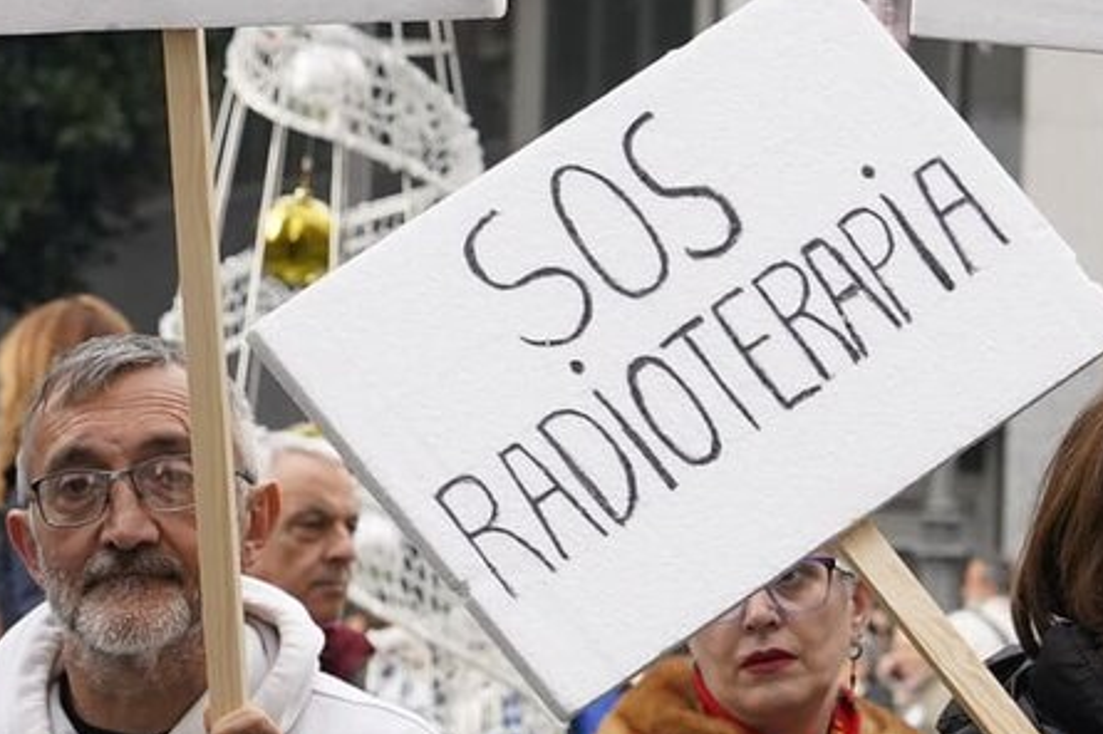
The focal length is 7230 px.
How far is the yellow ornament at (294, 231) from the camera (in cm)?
2060.5
